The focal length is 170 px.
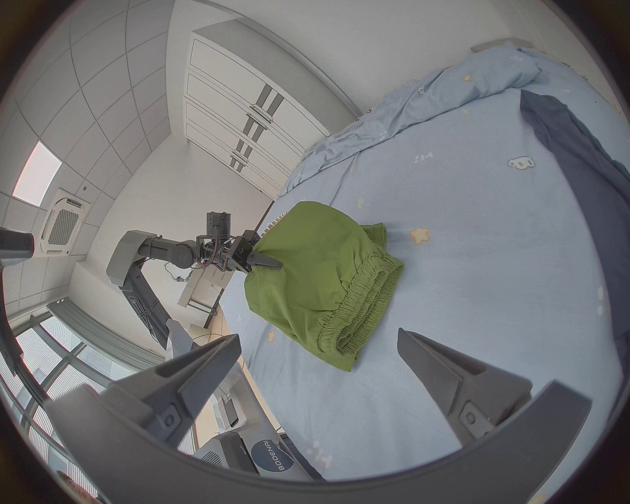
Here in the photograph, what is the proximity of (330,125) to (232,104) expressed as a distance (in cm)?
94.3

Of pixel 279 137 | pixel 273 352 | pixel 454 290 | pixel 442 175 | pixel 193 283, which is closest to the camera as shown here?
pixel 454 290

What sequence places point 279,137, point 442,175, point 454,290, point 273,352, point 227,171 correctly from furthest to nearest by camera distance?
point 227,171 > point 279,137 > point 273,352 > point 442,175 > point 454,290

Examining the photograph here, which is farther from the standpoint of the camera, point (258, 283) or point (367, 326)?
point (258, 283)

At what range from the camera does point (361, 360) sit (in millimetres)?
226

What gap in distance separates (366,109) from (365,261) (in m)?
1.74

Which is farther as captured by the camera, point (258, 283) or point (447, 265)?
point (258, 283)

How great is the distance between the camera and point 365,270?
0.792ft

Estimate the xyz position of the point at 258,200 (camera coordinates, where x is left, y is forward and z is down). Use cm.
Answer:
(123.9, 354.6, -114.9)

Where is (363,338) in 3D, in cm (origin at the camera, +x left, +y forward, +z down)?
(-7.3, 23.0, 12.7)

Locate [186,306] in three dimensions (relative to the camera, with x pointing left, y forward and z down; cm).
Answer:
(247.7, 273.4, 104.2)

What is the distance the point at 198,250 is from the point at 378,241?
1.235 ft

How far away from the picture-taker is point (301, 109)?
3.469ft

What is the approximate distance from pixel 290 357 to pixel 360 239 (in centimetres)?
28.7

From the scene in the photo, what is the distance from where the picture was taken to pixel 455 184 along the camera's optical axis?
24.4 cm

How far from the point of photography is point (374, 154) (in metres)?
0.54

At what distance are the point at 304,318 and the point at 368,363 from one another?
0.389ft

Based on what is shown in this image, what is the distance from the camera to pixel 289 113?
3.702 ft

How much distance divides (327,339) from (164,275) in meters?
3.87

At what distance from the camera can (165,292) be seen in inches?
104.33

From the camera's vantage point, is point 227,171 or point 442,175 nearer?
point 442,175

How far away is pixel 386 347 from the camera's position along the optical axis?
0.21 meters

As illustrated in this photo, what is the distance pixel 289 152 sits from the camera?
154.9cm
